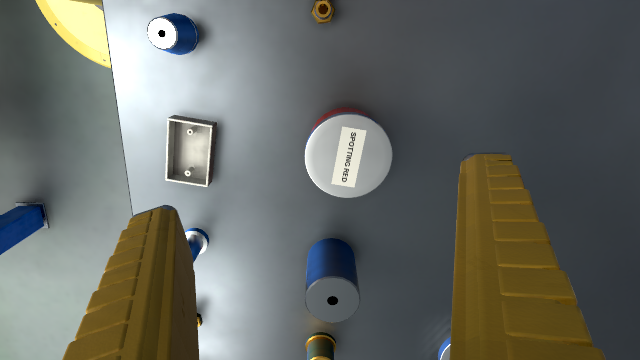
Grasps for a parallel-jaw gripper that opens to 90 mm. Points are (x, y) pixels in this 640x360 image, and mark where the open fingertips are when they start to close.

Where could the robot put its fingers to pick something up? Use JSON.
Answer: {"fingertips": [[297, 158], [395, 135]]}

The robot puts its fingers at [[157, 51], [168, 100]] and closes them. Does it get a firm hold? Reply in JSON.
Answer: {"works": false, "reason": "finger_hits_object"}

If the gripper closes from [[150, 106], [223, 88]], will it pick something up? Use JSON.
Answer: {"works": false, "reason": "misses"}

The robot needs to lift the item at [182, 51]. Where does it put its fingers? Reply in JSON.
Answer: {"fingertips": [[176, 1], [181, 65]]}

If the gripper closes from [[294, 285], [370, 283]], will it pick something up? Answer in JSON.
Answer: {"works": true}

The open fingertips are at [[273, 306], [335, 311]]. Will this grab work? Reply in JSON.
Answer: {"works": false, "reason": "slips"}

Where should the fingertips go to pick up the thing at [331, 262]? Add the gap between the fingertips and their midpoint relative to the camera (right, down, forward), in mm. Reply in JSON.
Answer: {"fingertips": [[295, 280], [369, 278]], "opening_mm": 71, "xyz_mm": [12, 96, 363]}

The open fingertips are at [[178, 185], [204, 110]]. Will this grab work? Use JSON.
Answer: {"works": true}

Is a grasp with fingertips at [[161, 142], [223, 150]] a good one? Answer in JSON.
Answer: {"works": true}

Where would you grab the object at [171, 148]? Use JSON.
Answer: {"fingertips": [[158, 144], [226, 155]]}

